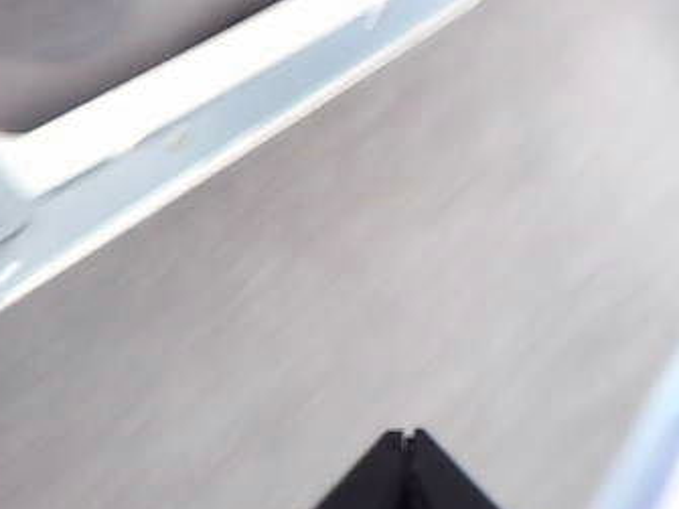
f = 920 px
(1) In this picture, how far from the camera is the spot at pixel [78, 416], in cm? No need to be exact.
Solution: About 31 cm.
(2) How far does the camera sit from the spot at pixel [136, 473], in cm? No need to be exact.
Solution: About 31 cm.
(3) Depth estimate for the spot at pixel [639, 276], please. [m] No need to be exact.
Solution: About 0.51 m.
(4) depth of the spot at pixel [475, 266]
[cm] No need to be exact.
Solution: About 44 cm.
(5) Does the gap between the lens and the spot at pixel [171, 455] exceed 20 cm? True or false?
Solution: True.
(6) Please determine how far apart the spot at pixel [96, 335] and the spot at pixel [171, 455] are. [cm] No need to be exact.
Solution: About 5 cm.
